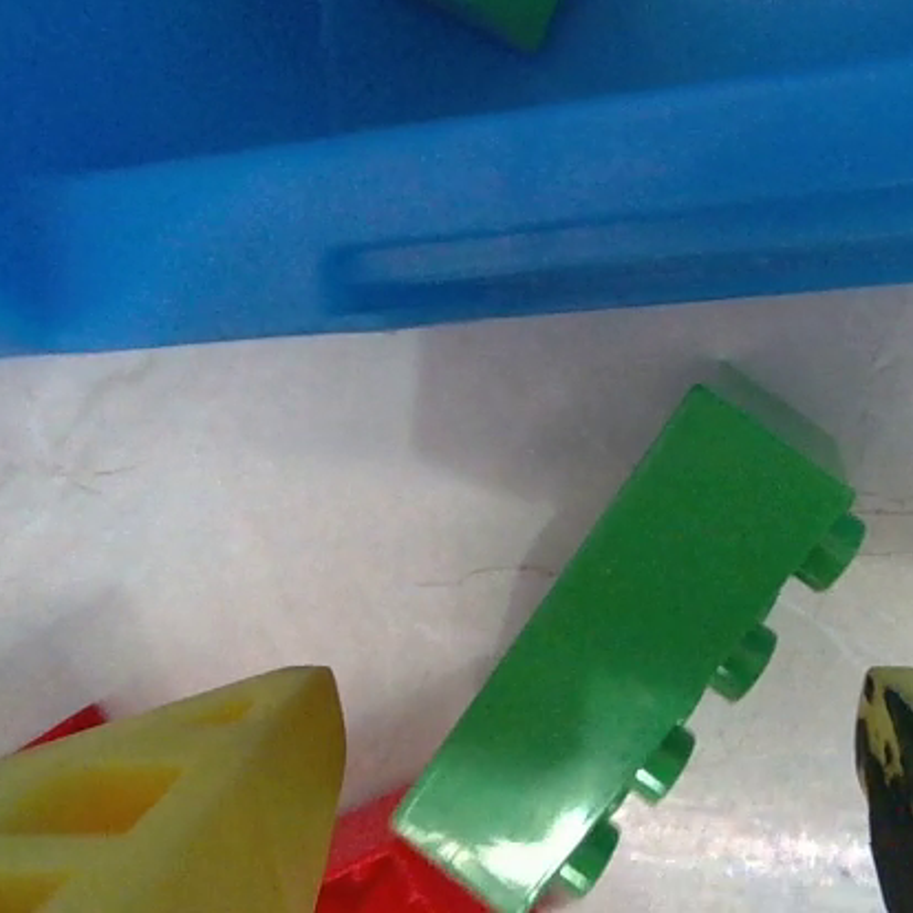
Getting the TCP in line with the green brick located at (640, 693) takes 0.4 centimetres right and 0.3 centimetres up.
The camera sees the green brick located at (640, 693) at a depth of 9.2 centimetres.
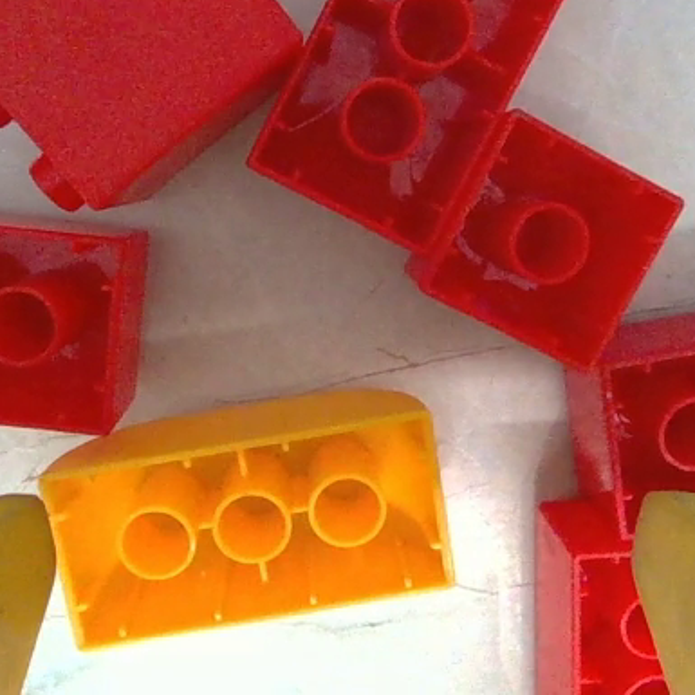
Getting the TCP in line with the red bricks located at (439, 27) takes 1.5 centimetres right and 5.7 centimetres up.
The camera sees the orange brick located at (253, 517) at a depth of 12.3 centimetres.
